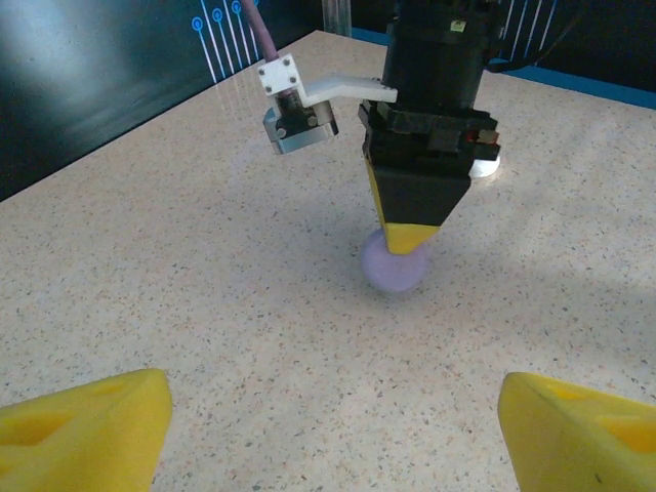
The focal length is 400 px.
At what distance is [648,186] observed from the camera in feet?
1.274

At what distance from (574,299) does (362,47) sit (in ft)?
1.727

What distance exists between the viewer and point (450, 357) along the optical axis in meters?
0.289

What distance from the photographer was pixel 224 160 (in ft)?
1.565

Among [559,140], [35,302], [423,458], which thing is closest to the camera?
[423,458]

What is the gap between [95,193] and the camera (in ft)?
1.497

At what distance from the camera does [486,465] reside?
241mm

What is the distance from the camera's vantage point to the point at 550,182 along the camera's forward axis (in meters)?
0.404

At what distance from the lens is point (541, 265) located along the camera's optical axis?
336 millimetres

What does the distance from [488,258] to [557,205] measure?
0.101m

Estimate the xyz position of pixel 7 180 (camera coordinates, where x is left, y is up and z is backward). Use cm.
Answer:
(37.3, 7.5, -46.0)

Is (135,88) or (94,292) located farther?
(135,88)

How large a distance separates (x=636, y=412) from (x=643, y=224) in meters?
0.374

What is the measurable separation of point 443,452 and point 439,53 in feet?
0.767

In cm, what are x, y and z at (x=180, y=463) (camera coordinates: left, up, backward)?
(9.5, -14.1, -25.6)

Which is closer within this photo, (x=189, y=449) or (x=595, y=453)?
(x=595, y=453)

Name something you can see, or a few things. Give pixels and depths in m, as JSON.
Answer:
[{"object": "case", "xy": [392, 271], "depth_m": 0.285}]

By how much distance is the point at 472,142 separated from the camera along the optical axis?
0.214m
